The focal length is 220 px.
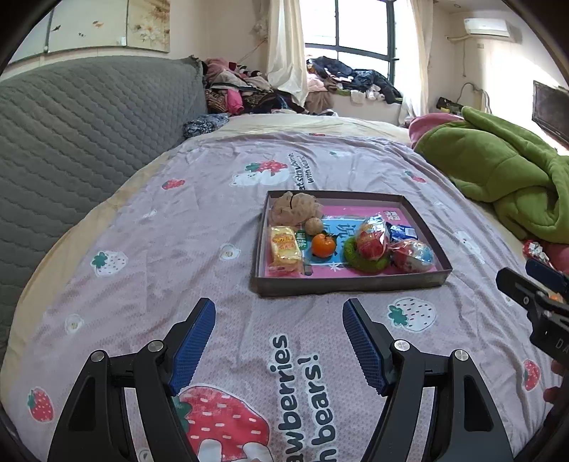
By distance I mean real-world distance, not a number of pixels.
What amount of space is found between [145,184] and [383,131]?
50.24 inches

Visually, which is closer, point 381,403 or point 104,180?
point 381,403

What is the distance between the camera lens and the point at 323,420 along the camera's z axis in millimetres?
154

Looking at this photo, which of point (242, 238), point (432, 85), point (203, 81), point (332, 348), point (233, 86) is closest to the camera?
point (332, 348)

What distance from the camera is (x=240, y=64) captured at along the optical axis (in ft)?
6.17

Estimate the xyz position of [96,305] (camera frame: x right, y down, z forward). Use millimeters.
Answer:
(-282, 94, 238)

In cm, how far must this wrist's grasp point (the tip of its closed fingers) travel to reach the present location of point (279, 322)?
13.5

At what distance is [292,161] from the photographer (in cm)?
61.2

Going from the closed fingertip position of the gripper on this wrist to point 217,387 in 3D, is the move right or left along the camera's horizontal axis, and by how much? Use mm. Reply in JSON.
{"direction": "left", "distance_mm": 65}

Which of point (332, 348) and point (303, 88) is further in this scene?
point (303, 88)

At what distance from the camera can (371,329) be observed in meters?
0.09

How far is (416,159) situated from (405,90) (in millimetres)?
2625

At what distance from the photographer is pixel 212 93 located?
1.43 meters

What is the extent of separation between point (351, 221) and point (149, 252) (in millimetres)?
374

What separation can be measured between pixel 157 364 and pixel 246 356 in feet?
0.57

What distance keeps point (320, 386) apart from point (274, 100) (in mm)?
2013

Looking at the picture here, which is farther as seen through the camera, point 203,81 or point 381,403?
point 203,81

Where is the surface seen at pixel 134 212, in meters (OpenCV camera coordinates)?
(-0.346, -0.073, 0.432)

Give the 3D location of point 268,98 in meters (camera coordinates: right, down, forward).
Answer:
(-0.109, -1.248, 1.596)

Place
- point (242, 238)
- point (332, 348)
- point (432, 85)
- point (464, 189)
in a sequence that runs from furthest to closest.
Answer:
point (432, 85), point (464, 189), point (242, 238), point (332, 348)

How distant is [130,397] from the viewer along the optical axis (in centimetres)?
15.6

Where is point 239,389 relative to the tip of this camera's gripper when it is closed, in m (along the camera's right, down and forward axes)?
(-0.043, 0.115, 0.056)

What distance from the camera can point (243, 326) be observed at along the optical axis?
0.25 m

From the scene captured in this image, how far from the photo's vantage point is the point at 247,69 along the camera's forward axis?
192.1 cm

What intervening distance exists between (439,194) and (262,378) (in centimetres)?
61.8

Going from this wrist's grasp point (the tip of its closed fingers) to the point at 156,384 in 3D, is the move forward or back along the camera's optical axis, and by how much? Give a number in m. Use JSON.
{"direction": "back", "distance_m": 0.079}

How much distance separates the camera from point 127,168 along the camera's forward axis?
25.69 inches
